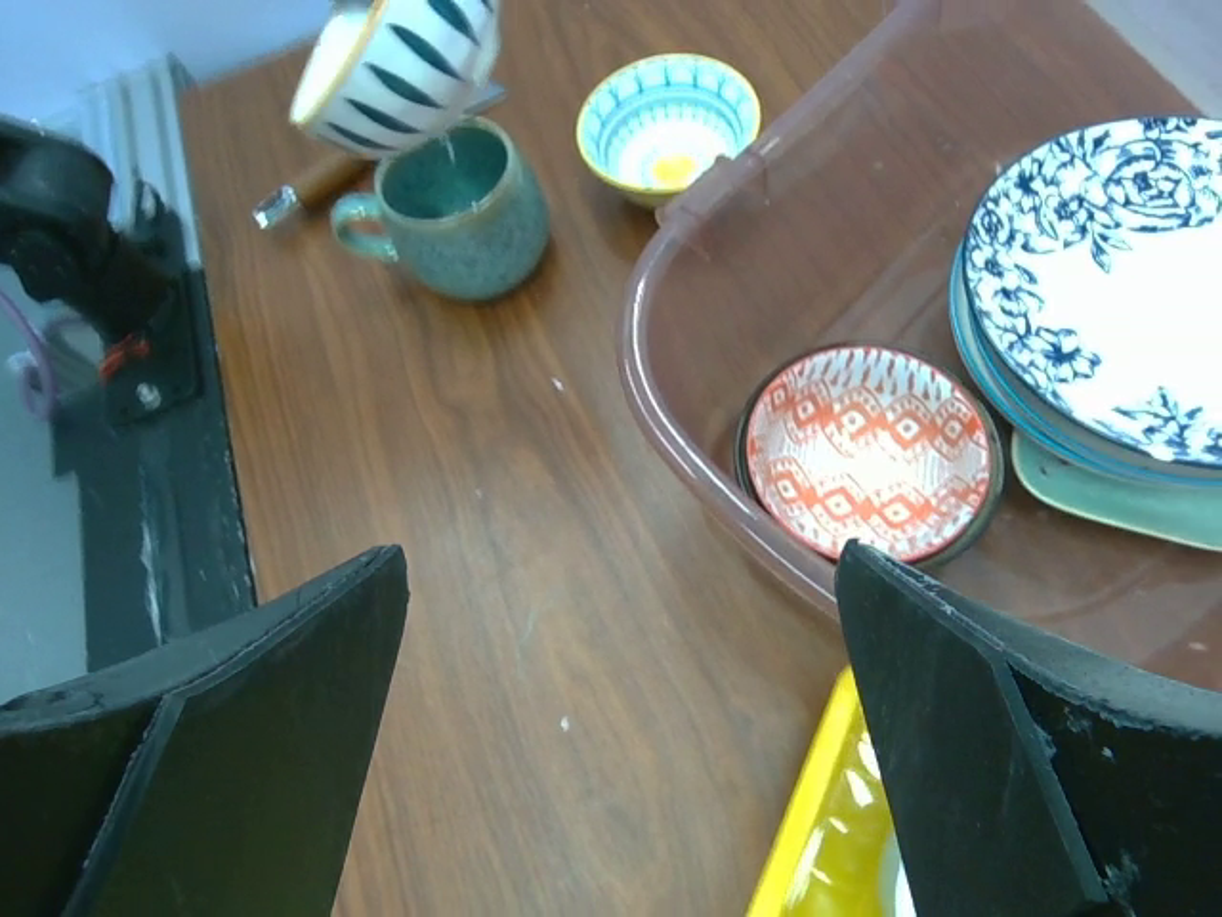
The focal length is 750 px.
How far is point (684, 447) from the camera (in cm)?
29.0
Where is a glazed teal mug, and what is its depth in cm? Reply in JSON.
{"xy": [455, 239], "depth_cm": 46.2}
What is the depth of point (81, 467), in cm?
52.4
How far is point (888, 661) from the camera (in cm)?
12.0
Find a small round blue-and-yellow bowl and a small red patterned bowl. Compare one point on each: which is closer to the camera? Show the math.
Small round blue-and-yellow bowl: at (673, 113), depth ≈ 54.3 cm
Small red patterned bowl: at (867, 447), depth ≈ 41.7 cm
Depths: 41.7 < 54.3
Closer: small red patterned bowl
